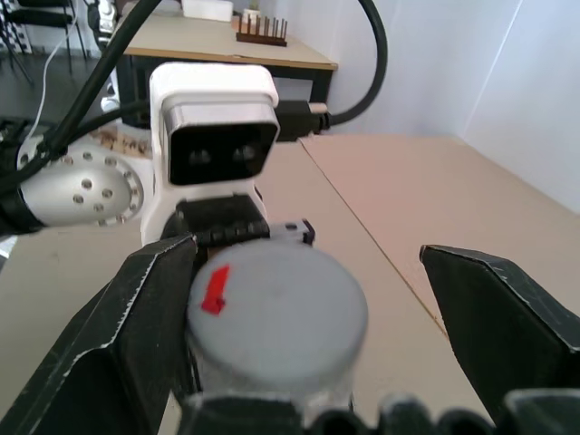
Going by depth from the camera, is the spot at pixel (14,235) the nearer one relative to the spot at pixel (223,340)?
no
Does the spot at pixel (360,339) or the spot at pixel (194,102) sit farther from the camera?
the spot at pixel (194,102)
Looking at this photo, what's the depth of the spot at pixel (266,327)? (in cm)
8.6 centimeters
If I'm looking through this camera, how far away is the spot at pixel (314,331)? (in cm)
8.6 centimeters
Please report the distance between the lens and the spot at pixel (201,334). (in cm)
8.6 centimeters
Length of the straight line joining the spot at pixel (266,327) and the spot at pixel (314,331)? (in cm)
1.1 centimeters
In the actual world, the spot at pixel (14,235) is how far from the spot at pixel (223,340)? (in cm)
22.1 centimeters
